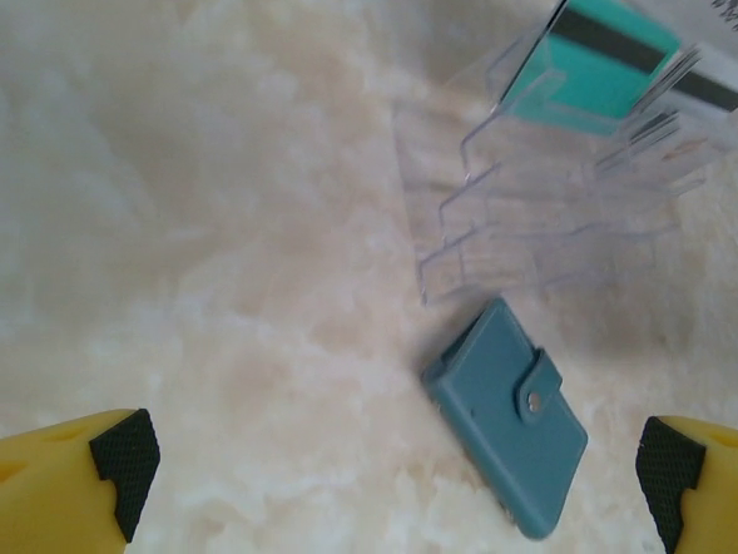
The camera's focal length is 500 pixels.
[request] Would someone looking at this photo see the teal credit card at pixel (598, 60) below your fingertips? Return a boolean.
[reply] false
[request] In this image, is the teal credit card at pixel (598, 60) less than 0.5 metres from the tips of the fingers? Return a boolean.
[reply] true
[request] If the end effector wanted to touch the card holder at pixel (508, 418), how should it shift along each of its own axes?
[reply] right: 0.057 metres / down: 0.110 metres / forward: 0.119 metres
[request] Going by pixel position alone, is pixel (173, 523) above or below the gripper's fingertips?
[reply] below
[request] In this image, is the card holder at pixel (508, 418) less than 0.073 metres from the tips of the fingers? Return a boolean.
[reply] false
